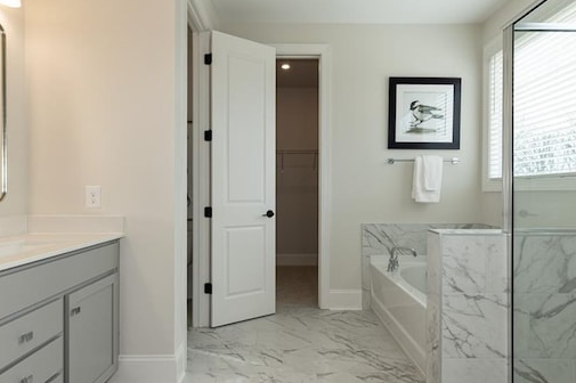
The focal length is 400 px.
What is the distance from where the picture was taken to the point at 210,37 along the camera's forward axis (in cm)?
305

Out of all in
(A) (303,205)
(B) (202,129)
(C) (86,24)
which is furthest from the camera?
(A) (303,205)

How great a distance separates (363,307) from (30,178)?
267 cm

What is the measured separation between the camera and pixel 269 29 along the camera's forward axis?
3483 mm

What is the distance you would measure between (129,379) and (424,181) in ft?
8.59

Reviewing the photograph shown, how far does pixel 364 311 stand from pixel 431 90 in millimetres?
1999

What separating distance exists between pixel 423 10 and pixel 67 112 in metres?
2.75

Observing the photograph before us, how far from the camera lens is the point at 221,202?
3.05 m

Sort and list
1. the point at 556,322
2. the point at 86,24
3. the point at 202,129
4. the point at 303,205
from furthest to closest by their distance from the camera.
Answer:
the point at 303,205, the point at 202,129, the point at 86,24, the point at 556,322

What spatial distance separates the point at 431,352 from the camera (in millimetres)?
1757

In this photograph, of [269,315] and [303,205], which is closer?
[269,315]

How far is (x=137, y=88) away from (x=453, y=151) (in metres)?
2.64

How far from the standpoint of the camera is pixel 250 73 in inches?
127

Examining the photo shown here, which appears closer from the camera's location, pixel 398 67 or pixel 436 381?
pixel 436 381

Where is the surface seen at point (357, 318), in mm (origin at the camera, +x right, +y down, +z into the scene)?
(567, 1039, 3229)

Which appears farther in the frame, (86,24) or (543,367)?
(86,24)

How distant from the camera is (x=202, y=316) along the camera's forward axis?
3041 mm

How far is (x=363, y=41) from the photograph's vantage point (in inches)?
138

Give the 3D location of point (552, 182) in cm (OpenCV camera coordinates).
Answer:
(102, -3, 155)

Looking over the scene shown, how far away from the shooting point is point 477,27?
3.49 m

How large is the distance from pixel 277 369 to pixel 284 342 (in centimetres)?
42

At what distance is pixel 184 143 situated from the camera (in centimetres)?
228

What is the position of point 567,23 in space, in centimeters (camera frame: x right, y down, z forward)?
(106, -63, 153)
